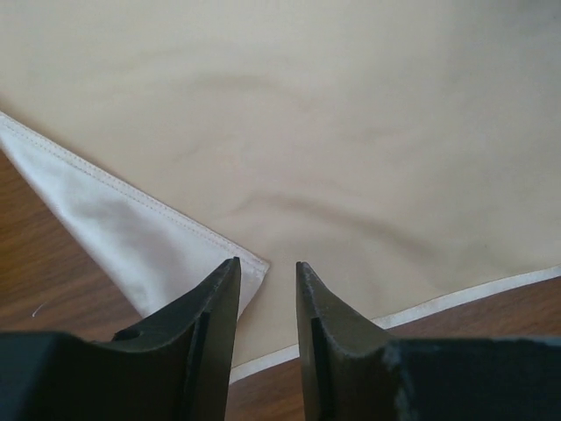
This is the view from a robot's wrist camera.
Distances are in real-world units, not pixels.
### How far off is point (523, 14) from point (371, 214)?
Approximately 15.7 centimeters

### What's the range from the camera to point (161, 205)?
Approximately 22.7 centimeters

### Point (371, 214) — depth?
Approximately 22.1 centimeters

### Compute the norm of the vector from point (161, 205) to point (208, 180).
Approximately 3.6 centimeters

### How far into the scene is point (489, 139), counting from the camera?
Approximately 21.6 centimeters

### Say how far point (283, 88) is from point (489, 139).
Approximately 13.6 centimeters

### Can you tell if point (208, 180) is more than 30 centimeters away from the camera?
No

